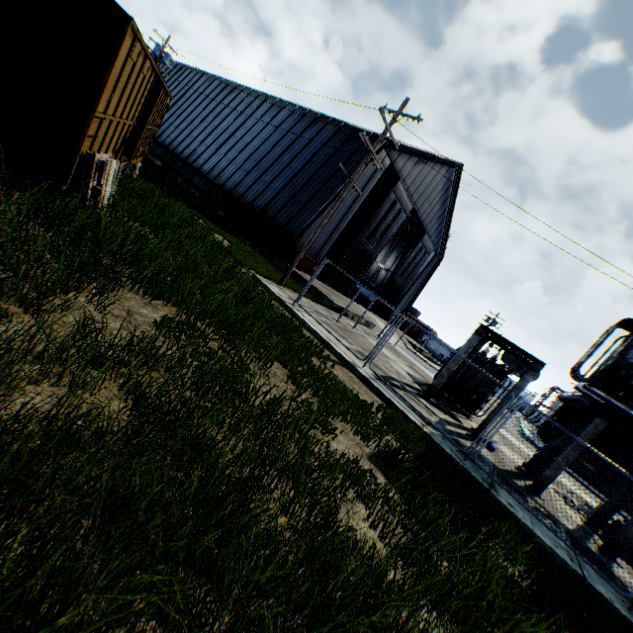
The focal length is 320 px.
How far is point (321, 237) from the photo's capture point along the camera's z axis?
943 inches

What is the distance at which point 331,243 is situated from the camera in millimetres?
25141

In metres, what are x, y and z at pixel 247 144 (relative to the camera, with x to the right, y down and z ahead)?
(-6.02, -15.02, 27.70)

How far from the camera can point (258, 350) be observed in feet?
19.6

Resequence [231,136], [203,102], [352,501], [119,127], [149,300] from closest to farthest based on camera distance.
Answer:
[352,501]
[149,300]
[119,127]
[231,136]
[203,102]

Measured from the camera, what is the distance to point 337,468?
13.3 ft

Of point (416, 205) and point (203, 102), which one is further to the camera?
point (203, 102)

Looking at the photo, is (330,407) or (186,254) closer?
(330,407)

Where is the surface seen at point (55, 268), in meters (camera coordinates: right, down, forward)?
(-3.26, -0.60, 3.96)

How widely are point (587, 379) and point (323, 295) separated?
1246cm

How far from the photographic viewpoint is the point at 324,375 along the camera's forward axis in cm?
743

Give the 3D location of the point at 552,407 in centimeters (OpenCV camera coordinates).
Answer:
(5082, 1971, 6819)

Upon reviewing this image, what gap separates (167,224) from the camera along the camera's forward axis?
996cm

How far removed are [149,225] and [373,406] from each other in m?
7.89

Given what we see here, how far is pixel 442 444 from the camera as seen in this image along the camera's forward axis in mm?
8336

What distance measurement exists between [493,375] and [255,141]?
25808 mm

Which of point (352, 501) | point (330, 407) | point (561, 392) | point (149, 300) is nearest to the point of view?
point (352, 501)

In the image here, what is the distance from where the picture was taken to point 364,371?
10.0m

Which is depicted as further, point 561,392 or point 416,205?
point 561,392

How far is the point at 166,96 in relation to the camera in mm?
13805

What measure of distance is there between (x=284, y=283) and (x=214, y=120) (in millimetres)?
25082

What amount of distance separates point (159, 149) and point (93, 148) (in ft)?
107

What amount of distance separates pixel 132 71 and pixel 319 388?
7849 millimetres
